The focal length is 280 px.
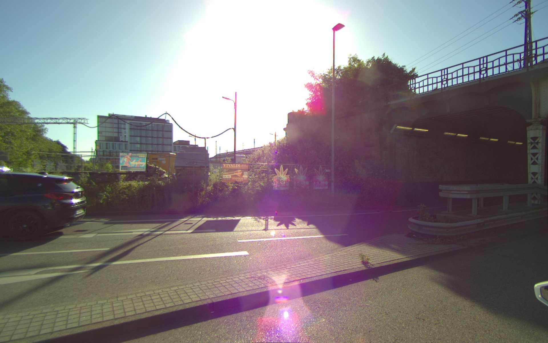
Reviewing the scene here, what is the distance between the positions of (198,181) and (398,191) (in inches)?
443

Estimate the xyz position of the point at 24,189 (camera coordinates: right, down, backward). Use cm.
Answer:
(-575, 35, -641)

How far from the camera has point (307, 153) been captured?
17.5m

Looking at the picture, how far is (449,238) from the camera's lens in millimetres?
6730

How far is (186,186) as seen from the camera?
1313 cm

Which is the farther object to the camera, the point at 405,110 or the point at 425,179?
the point at 425,179

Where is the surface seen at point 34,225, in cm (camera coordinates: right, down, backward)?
(-553, 115, -645)

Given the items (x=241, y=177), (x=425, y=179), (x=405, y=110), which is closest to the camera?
(x=241, y=177)

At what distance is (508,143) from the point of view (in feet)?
78.9

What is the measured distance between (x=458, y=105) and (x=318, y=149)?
297 inches

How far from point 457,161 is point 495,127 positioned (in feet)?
10.4

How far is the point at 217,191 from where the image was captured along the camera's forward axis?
12.4m

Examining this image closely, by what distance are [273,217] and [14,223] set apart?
271 inches

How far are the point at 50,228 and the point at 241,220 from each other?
17.1 feet

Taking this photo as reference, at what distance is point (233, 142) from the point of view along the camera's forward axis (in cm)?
2512

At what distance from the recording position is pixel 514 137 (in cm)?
2437

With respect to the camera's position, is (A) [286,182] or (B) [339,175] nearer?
(A) [286,182]

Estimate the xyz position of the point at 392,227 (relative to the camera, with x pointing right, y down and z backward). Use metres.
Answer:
(3.53, 1.59, -8.57)

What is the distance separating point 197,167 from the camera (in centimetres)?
1461

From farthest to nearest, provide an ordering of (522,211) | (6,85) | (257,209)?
(6,85) → (257,209) → (522,211)

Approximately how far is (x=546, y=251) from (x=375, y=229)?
3.68 metres

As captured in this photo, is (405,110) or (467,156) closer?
(405,110)

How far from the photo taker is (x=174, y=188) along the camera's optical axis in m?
12.8
